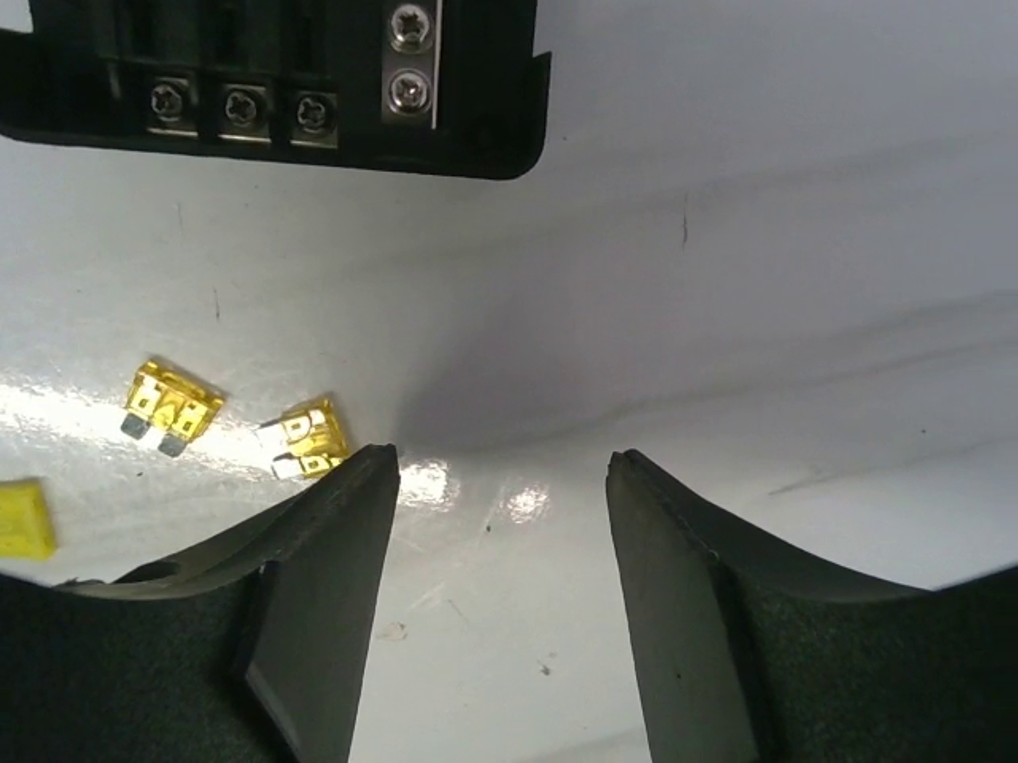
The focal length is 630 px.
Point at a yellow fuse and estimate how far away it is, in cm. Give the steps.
Pixel: (167, 401)
Edges: (130, 391), (205, 430)
Size in pixels = sqrt((205 - 130)**2 + (430 - 391)**2) = 85 px
True size ~ 1.9 cm
Depth = focal length * true size / size in pixels = 630 * 1.9 / 85 = 14.1 cm
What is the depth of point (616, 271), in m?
0.148
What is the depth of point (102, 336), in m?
0.138
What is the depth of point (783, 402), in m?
0.166
